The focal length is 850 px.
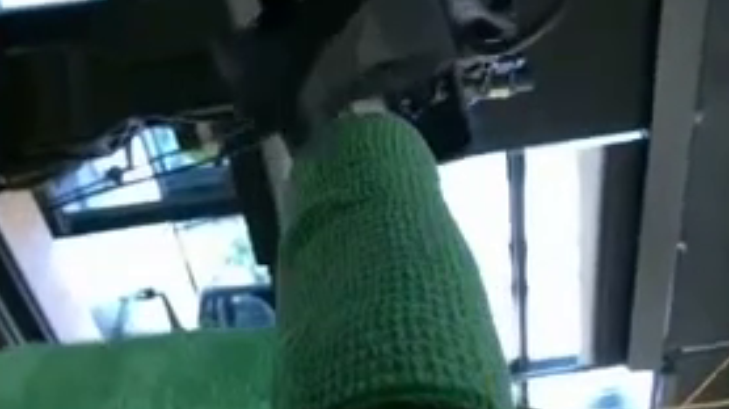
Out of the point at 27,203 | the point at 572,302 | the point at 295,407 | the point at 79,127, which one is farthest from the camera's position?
the point at 572,302

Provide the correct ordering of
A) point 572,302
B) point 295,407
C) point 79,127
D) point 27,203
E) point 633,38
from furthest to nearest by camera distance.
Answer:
1. point 572,302
2. point 633,38
3. point 27,203
4. point 79,127
5. point 295,407

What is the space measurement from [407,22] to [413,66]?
0.48 inches

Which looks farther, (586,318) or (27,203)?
(586,318)

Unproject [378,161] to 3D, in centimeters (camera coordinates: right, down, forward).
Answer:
(0.2, -0.7, 13.9)

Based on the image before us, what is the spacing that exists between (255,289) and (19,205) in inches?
105.81

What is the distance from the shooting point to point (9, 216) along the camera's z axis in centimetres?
74.9

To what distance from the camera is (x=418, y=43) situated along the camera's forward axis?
22.2 cm

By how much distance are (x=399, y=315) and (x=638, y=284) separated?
159.49 inches

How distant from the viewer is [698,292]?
3.965m

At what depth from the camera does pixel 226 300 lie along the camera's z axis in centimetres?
348.9

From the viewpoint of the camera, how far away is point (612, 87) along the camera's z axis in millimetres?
3498

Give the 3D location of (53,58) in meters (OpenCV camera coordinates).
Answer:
(-0.204, -0.094, 0.582)

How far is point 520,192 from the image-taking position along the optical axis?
12.369 feet

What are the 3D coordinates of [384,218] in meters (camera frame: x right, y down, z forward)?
(0.003, 0.002, 0.123)

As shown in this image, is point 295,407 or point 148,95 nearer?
point 295,407

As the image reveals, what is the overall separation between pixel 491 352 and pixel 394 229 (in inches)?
1.08

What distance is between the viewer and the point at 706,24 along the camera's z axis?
10.892 feet

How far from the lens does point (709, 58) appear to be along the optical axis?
3.386m

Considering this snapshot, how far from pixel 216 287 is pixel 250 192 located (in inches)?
104.36

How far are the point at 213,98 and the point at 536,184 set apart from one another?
329.6 centimetres

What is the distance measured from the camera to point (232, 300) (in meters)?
3.465

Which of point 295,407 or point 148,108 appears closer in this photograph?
point 295,407
